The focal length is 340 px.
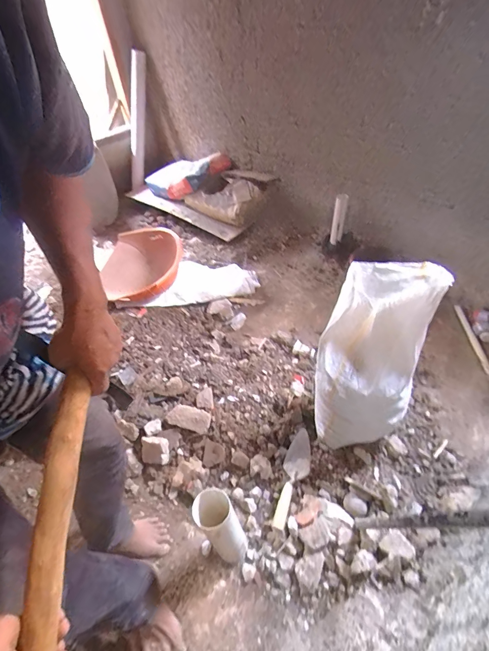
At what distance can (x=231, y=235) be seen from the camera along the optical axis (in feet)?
5.859

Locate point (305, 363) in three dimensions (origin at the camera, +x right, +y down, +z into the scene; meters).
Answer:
(0.241, 0.149, 1.325)

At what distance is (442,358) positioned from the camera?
4.216 ft

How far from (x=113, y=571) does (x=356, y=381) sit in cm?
70.7

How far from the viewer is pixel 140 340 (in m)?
1.332

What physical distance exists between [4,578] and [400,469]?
993mm

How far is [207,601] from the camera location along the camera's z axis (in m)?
0.878

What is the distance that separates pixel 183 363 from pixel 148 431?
283 millimetres

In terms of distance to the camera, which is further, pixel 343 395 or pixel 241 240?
pixel 241 240

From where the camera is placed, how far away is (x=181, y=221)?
1.959m

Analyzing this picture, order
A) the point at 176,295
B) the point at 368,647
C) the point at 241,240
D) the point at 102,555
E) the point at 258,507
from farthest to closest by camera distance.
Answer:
the point at 241,240 → the point at 176,295 → the point at 258,507 → the point at 368,647 → the point at 102,555

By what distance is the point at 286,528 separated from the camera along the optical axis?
3.058 feet

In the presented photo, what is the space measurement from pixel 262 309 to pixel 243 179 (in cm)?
71.3

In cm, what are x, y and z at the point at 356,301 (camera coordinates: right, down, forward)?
(30.9, -6.6, 92.9)

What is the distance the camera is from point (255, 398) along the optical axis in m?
1.223

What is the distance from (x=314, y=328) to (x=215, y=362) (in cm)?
46.0

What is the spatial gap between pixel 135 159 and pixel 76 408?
2172 millimetres

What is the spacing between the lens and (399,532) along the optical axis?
0.906 meters

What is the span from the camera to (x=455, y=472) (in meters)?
0.983

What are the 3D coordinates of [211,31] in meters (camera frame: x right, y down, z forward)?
(-0.148, -1.341, 1.539)

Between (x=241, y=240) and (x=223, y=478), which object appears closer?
(x=223, y=478)

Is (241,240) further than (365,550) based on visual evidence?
Yes

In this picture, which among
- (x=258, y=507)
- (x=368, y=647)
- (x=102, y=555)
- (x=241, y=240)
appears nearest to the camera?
(x=102, y=555)
